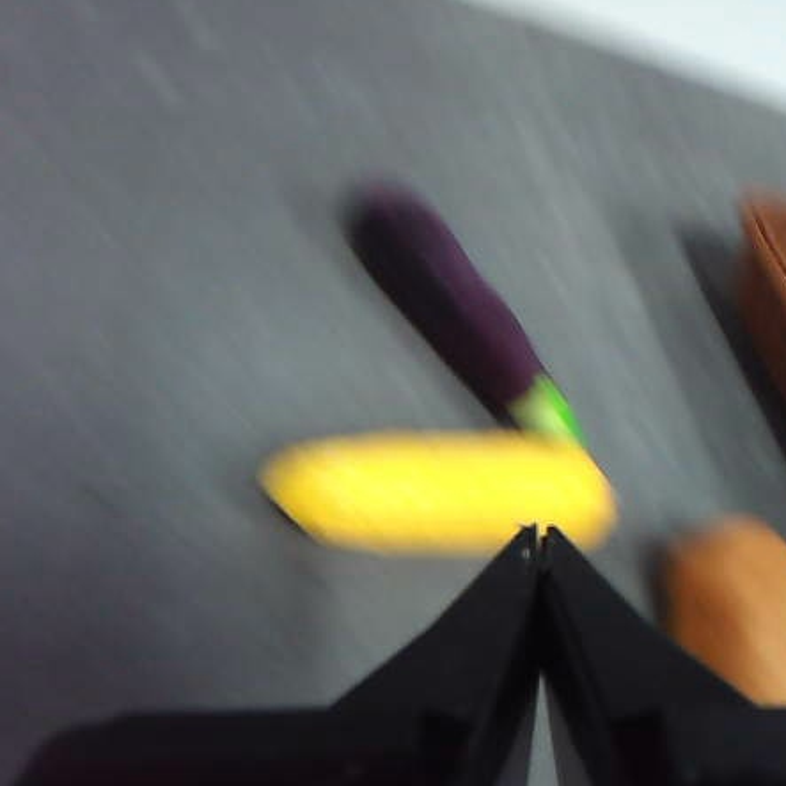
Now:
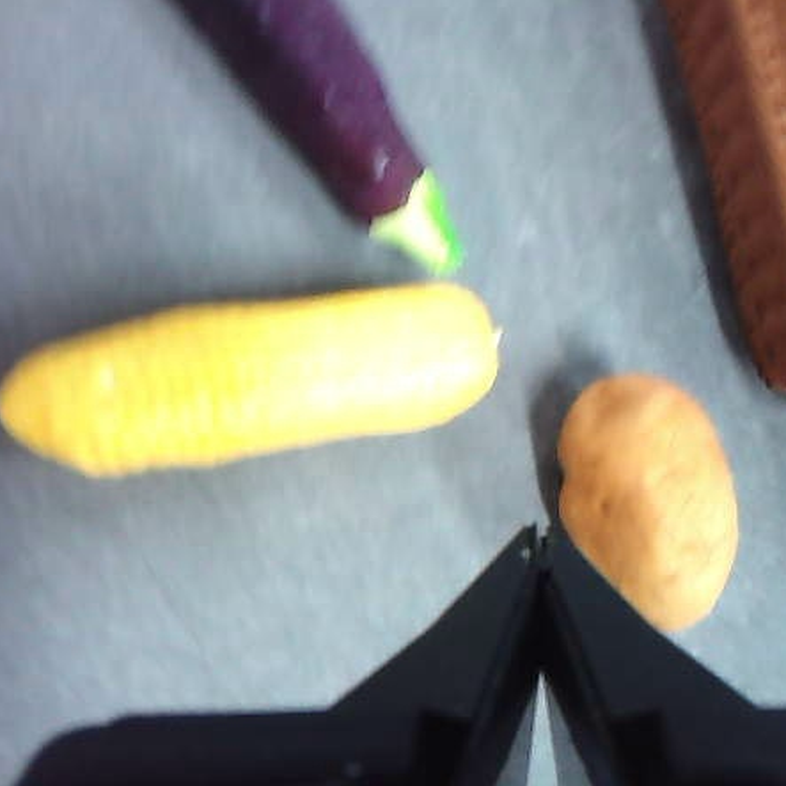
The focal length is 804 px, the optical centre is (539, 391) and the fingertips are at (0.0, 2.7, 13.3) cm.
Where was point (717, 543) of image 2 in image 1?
out of view
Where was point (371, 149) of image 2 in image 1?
[505, 357]
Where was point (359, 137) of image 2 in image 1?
[497, 350]
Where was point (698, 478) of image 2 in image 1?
out of view
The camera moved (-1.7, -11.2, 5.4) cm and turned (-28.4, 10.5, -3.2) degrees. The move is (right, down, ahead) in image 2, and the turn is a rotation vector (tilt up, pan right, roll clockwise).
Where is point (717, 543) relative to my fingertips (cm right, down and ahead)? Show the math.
Match in image 1: out of view, so can't triangulate
Depth ≈ 28.0 cm
Right of the camera = (x − centre x) × depth / focal length = (717 − 539) × 28.0 / 804 = 6.2 cm
Down from the camera = (y − centre y) × depth / focal length = (543 − 391) × 28.0 / 804 = 5.3 cm
From the fingertips = (right, down, depth) − fingertips = (6.2, 5.3, 28.0) − (0.0, 2.7, 13.3) = (6.2, 2.6, 14.7) cm
If I closed now, would that point be between the fingertips? no
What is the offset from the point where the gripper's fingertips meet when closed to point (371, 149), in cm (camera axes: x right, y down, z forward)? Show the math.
Match in image 1: (505, 357)
Lens distortion: small
Without the rotation = (505, 357) rotated by (28.4, -10.5, 3.2) degrees = (348, -105)
Disparity in y = -105 − 149 = -254 px
Pixels from centre = -105 − 391 = -496 px
Depth = (focal length × move down − pixels from centre × move ahead) / disparity = (804 × (-11.2) − (-496) × 5.4) / (-254) = (-9004.8 − (-2678.4)) / (-254) = -6326.4 / (-254) = 24.9 cm
Right of the camera = (x − centre x) × depth / focal length = (371 − 539) × 24.9 / 804 = -5.2 cm
Down from the camera = (y − centre y) × depth / focal length = (149 − 391) × 24.9 / 804 = -7.5 cm
From the fingertips = (right, down, depth) − fingertips = (-5.2, -7.5, 24.9) − (0.0, 2.7, 13.3) = (-5.2, -10.2, 11.6) cm
If I closed now, would that point be between the fingertips? no
